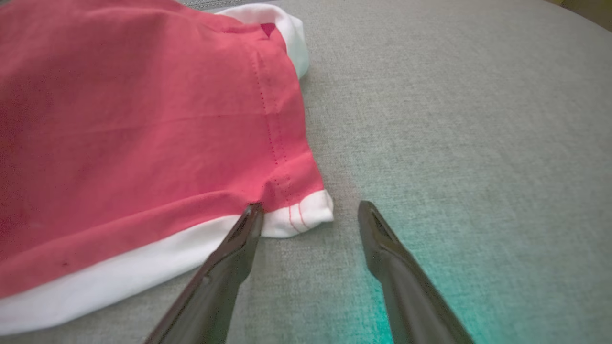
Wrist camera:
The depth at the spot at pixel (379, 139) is 0.131 m.
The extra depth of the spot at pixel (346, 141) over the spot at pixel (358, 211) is 0.025 m.
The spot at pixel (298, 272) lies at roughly 0.100 m from the camera.
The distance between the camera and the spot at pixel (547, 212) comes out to 0.111 m.
